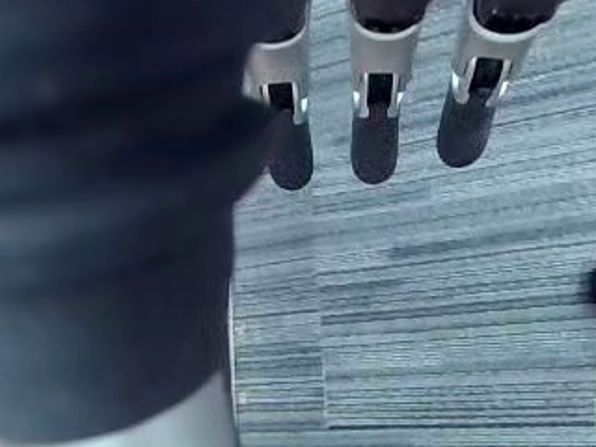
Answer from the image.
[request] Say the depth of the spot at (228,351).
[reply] Close to 2.6 inches.
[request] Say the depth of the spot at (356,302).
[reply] Close to 24.9 inches.
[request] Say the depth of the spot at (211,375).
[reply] Close to 2.4 inches.
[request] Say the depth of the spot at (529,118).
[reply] Close to 23.6 inches.
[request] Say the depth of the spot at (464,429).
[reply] Close to 21.9 inches.
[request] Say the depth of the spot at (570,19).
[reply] Close to 23.8 inches.
